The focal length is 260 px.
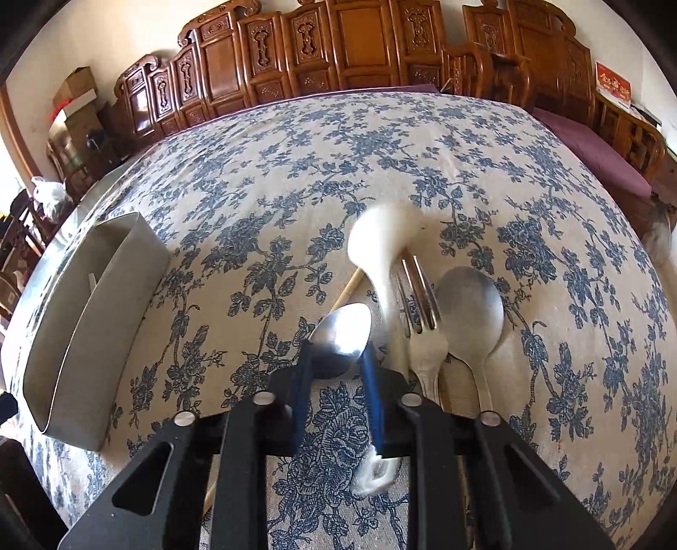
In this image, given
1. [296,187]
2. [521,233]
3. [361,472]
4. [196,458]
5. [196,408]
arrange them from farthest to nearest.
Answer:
[296,187], [521,233], [196,408], [361,472], [196,458]

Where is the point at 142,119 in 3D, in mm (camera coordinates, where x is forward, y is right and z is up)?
(1084, -1276, 1089)

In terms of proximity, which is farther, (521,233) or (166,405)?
(521,233)

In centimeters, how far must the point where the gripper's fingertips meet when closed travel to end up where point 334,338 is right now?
1.5

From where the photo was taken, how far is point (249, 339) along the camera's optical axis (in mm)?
148

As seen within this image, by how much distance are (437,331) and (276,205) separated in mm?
174

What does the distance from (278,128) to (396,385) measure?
420mm

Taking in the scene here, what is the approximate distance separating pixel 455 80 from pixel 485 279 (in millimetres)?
906

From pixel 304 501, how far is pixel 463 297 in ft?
0.425

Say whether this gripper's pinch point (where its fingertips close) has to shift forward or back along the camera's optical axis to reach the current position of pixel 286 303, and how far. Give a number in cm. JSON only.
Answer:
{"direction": "forward", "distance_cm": 3.0}

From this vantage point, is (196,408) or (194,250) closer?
(196,408)

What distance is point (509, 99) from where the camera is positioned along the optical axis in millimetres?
484

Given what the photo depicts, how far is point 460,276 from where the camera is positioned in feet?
0.419

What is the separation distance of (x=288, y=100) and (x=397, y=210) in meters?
1.110

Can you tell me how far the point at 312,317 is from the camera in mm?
151

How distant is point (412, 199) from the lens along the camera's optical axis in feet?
0.656

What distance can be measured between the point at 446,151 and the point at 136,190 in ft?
1.713

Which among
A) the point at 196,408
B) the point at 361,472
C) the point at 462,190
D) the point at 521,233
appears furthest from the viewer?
the point at 462,190

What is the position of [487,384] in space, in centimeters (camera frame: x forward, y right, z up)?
(11.0, 7.6, -5.0)

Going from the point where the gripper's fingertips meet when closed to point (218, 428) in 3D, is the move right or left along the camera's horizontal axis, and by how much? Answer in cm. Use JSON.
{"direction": "left", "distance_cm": 3.9}

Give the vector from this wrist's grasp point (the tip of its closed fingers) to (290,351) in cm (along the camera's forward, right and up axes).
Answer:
(1.1, -2.7, 0.0)

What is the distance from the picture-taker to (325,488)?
94 millimetres

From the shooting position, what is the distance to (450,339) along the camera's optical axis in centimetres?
12.2

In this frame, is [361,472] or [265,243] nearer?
[361,472]

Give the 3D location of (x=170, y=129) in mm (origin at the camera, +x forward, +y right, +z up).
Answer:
(1129, -1008, 945)

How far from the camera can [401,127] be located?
297mm

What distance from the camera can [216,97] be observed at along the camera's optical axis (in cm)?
98.6
